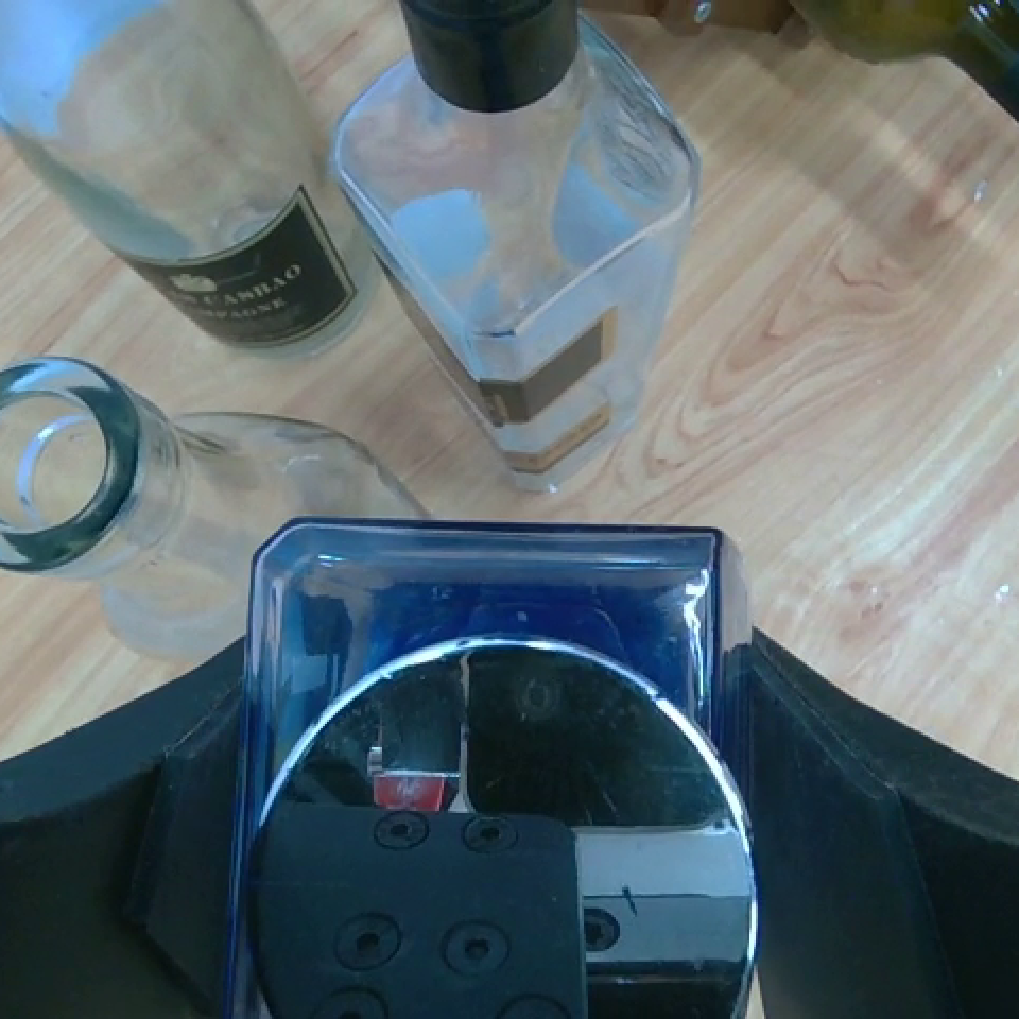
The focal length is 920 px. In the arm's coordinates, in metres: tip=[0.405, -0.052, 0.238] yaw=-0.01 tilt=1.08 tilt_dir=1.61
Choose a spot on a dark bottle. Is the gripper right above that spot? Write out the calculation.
Dark bottle: at (1000, 58)
Spot straight below the gripper: (527, 632)
Gap right in the image ≈ 0.142 m
Gap up in the image ≈ 0.203 m
Image right, in the arm's axes = (cos(yaw), sin(yaw)) = (cos(-0.01), sin(-0.01)) = (1.000, -0.010)
Image up, in the arm's axes = (-sin(yaw), cos(yaw)) = (0.010, 1.000)
Move = gap right × image right + gap up × image up = 0.142 × (1.000, -0.010) + 0.203 × (0.010, 1.000) = (0.144, 0.202) m
New position = tip + move = (0.405, -0.052) + (0.144, 0.202) = (0.549, 0.150) m
Distance to move = √(0.144² + 0.202²) = 0.248 m
Lined up (within 0.02 m)? 0.248 ≥ 0.02, so no
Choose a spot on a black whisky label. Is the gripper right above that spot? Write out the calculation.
Black whisky label: at (268, 287)
Spot straight below the gripper: (527, 632)
Gap right in the image ≈ -0.106 m
Gap up in the image ≈ 0.128 m
Image right, in the arm's axes = (cos(yaw), sin(yaw)) = (cos(-0.01), sin(-0.01)) = (1.000, -0.010)
Image up, in the arm's axes = (-sin(yaw), cos(yaw)) = (0.010, 1.000)
Move = gap right × image right + gap up × image up = -0.106 × (1.000, -0.010) + 0.128 × (0.010, 1.000) = (-0.105, 0.129) m
New position = tip + move = (0.405, -0.052) + (-0.105, 0.129) = (0.300, 0.077) m
Distance to move = √((-0.105)² + 0.129²) = 0.166 m
Lined up (within 0.02 m)? 0.166 ≥ 0.02, so no
